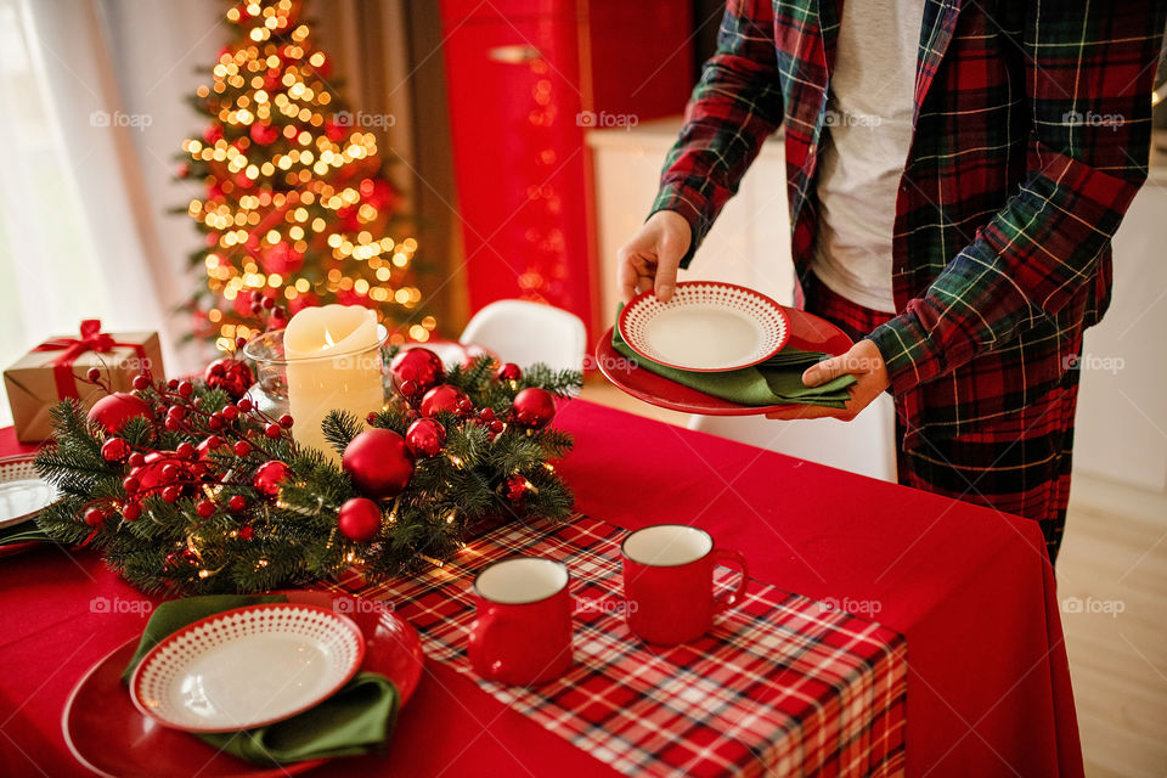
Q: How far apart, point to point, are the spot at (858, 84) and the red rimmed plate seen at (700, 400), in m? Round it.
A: 0.5
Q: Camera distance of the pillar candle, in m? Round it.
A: 1.6
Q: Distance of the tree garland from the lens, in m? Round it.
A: 1.4
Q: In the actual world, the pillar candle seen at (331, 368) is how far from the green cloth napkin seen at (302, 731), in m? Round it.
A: 0.4
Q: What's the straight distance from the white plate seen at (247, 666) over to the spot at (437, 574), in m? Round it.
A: 0.2
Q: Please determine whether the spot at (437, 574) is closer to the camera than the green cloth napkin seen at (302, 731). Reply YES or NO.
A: NO
